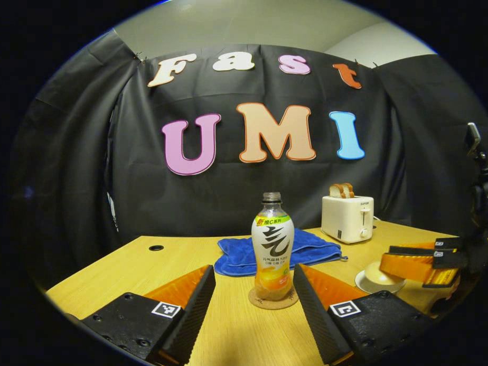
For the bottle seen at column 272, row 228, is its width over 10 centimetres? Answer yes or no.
no
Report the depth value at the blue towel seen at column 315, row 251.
around 38.9 centimetres
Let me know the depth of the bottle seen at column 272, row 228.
around 21.8 centimetres
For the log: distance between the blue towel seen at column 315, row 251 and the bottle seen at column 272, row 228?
around 24.5 centimetres
